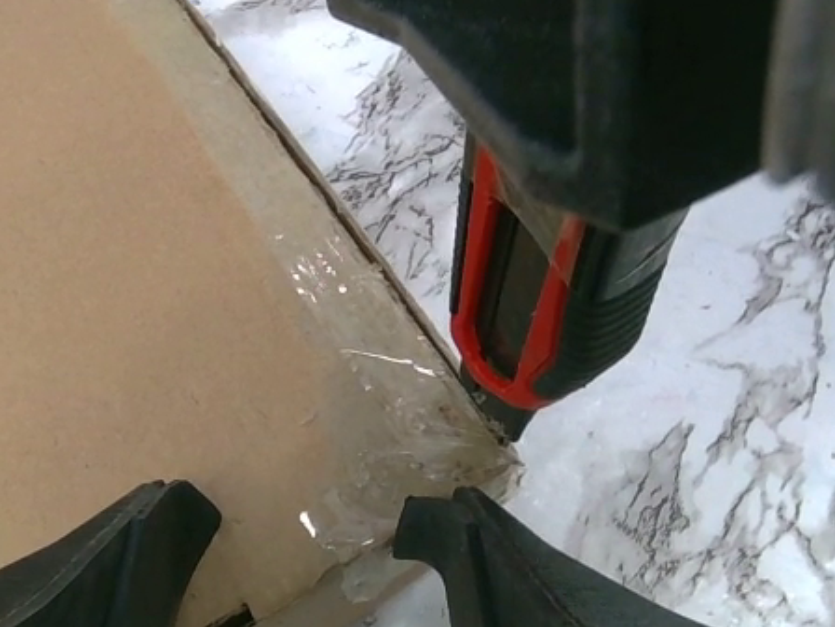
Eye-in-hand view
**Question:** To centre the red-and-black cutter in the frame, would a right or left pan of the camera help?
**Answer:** right

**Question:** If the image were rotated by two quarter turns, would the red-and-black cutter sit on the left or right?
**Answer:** left

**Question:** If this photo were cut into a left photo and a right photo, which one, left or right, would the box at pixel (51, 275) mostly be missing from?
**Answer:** right

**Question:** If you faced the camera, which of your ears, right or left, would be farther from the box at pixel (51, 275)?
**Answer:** left

